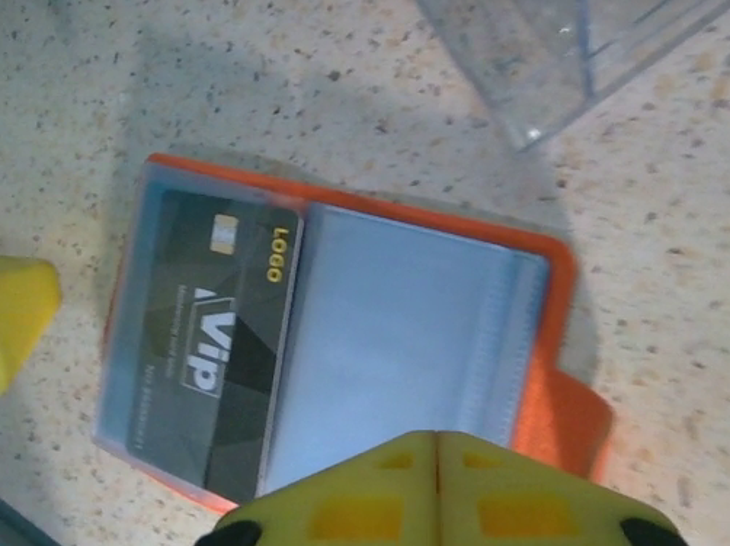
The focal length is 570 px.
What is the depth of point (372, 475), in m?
0.074
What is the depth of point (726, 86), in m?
0.123
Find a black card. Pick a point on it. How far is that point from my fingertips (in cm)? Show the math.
Where the fingertips would meet: pixel (438, 461), depth: about 9.3 cm
Black card: pixel (226, 257), depth: about 16.9 cm
Ahead = object depth - fingertip depth = 16.9 - 9.3 = 7.6 cm
Right of the fingertips: about -6.2 cm
Down from the fingertips: about -3.2 cm
Total distance = sqrt(ahead^2 + right^2 + down^2) = sqrt(7.6^2 + (-6.2)^2 + (-3.2)^2) = 10.3 cm
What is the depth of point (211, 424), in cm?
16.8
